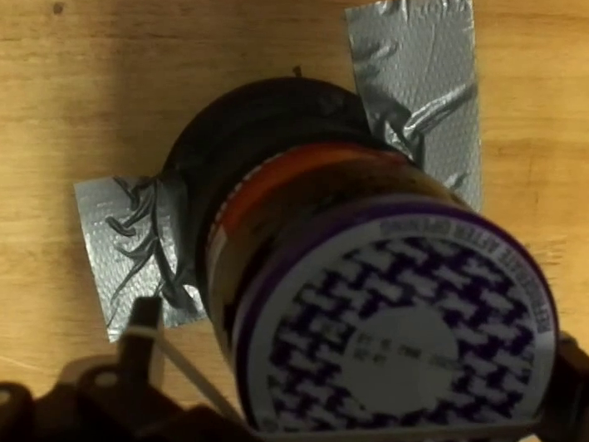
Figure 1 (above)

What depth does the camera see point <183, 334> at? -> Its depth is about 0.258 m.
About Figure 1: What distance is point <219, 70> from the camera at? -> It's roughly 0.233 m from the lens.
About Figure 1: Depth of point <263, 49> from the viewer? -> 0.234 m or so.
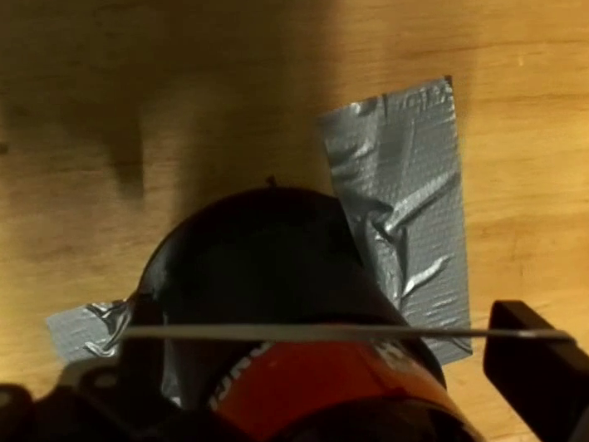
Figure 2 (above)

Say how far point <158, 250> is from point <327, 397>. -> 0.100 m
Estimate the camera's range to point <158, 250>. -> 0.218 m from the camera.
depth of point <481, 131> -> Close to 0.235 m.
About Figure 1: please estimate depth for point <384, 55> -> The depth is 0.243 m.
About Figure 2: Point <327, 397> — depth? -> Around 0.142 m.
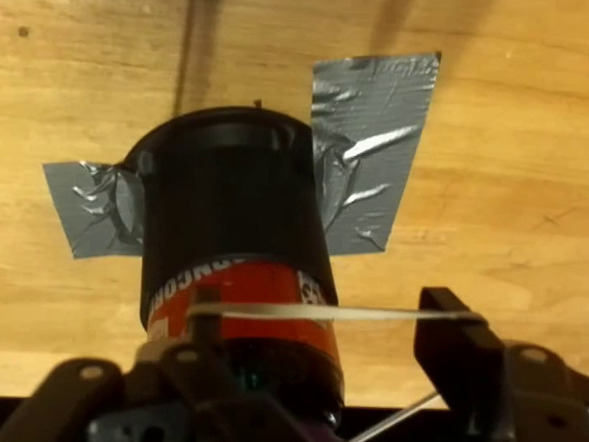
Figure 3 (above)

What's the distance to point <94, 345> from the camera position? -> Close to 0.379 m.
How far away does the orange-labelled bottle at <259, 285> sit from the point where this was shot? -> I'd say 0.206 m.
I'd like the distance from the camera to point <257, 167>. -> It's 0.243 m away.
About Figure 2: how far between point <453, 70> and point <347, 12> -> I get 0.045 m.
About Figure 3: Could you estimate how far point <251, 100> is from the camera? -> Roughly 0.249 m from the viewpoint.
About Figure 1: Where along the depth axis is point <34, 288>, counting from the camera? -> Roughly 0.242 m from the viewpoint.
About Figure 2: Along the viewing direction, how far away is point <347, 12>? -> Close to 0.203 m.
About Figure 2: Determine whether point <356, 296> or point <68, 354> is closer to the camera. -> It looks like point <356, 296> is nearer.
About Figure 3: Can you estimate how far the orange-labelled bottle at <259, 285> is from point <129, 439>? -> 0.104 m
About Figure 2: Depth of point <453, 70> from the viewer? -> About 0.222 m from the camera.
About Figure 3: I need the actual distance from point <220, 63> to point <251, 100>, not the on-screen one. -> Best guess: 0.023 m.
